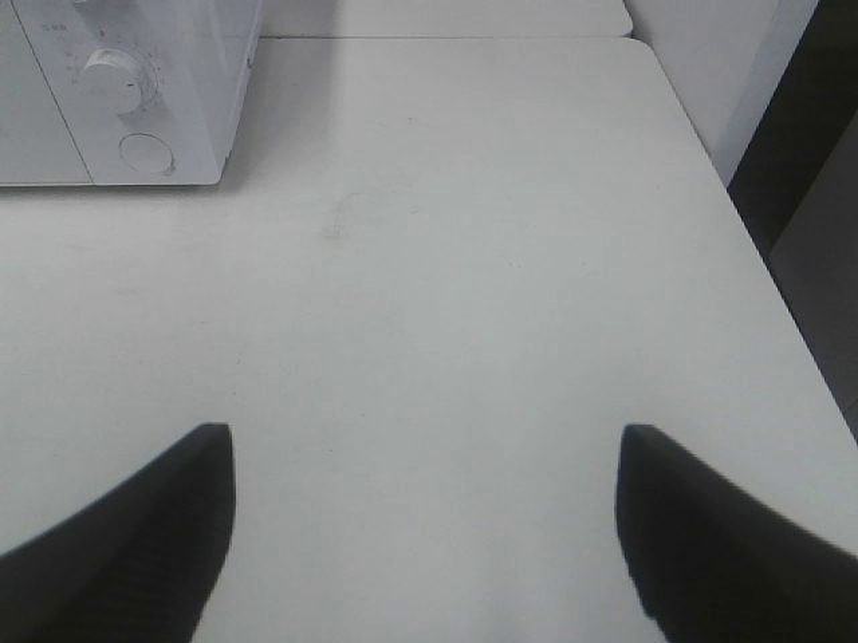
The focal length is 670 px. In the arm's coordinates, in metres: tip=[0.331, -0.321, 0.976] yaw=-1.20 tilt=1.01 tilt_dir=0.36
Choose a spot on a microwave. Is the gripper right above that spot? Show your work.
Microwave: pixel (136, 81)
Going straight down, the gripper lands: below the picture
Gap right in the picture ≈ -0.175 m
Gap up in the picture ≈ 0.315 m
Picture right, in the arm's axes = (cos(yaw), sin(yaw)) = (cos(-1.20), sin(-1.20)) = (0.362, -0.932)
Picture up, in the arm's axes = (-sin(yaw), cos(yaw)) = (0.932, 0.362)
Move = gap right × picture right + gap up × picture up = -0.175 × (0.362, -0.932) + 0.315 × (0.932, 0.362) = (0.230, 0.277) m
Target = tip + move = (0.331, -0.321) + (0.230, 0.277) = (0.561, -0.044) m
Distance to move = √(0.230² + 0.277²) = 0.360 m
Lined up (within 0.02 m)? 0.360 ≥ 0.02, so no
